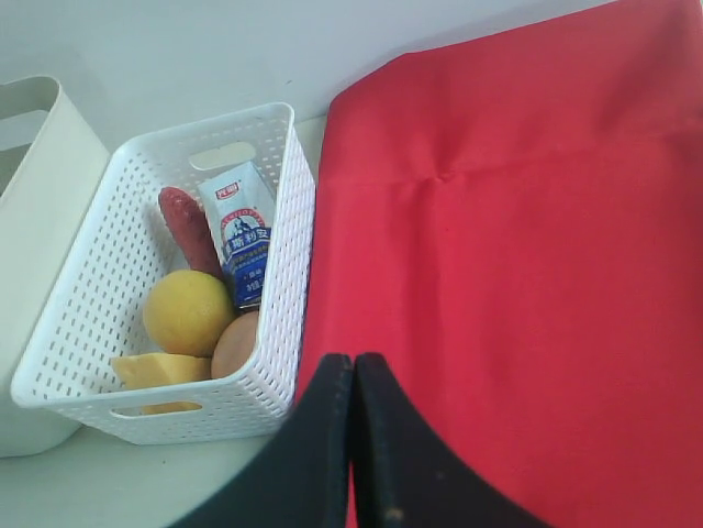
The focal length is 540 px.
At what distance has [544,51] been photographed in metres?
0.41

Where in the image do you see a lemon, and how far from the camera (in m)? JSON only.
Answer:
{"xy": [188, 311], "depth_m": 0.338}

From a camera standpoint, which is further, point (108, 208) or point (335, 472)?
point (108, 208)

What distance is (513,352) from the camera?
30.2 centimetres

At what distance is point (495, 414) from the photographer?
28.3cm

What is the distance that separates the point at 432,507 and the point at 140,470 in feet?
1.07

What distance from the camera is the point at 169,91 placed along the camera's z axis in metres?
0.49

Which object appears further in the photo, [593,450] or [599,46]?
[599,46]

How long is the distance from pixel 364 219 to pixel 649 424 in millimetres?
211

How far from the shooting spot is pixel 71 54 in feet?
1.49

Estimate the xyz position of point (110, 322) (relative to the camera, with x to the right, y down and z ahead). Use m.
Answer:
(-0.156, 0.052, 0.355)

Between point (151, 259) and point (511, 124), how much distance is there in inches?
11.30

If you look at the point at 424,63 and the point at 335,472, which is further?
the point at 424,63

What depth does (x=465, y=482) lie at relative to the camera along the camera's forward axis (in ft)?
0.23

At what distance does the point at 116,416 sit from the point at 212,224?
5.32 inches

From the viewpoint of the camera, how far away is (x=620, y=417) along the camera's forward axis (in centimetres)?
26.5

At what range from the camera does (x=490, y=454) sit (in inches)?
10.69

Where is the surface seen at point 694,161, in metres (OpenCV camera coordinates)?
(0.214, -0.051, 0.339)
